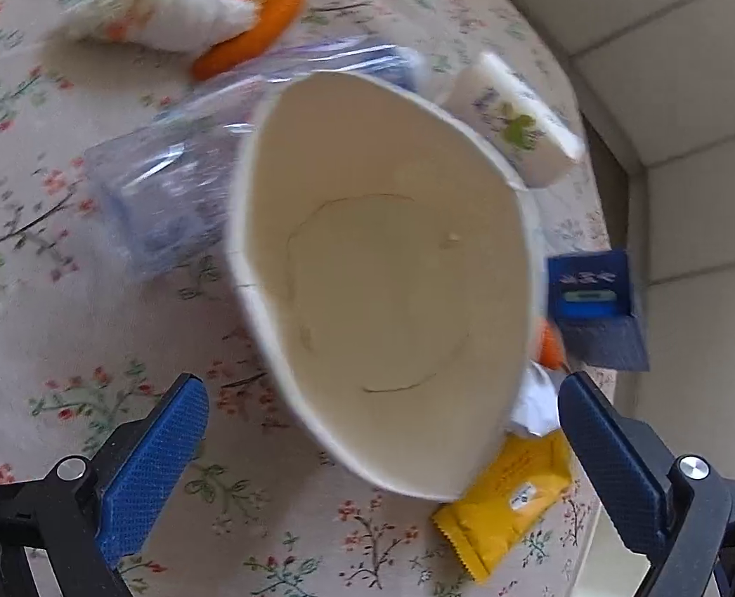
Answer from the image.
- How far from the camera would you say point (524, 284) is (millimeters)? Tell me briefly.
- The range from the camera to point (524, 284) is 116 millimeters.
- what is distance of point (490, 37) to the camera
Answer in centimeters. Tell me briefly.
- In camera coordinates, point (490, 37) has a depth of 32 centimeters.
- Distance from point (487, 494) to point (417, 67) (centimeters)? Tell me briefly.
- The distance of point (417, 67) from point (487, 494) is about 26 centimeters.
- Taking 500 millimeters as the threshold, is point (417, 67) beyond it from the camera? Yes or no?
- no
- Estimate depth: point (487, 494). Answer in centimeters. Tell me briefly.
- Looking through the camera, point (487, 494) is about 24 centimeters away.
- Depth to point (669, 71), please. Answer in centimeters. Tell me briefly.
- Point (669, 71) has a depth from the camera of 71 centimeters.
